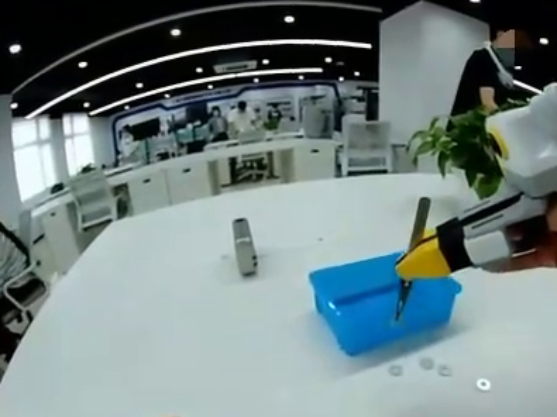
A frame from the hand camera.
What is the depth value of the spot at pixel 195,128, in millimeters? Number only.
5328

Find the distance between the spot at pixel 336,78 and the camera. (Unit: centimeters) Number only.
538.1

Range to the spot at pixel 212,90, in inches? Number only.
215.9

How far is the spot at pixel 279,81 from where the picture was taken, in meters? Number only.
5.436

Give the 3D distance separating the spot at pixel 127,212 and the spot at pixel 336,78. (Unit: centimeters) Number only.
442.5

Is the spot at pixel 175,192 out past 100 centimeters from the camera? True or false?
true

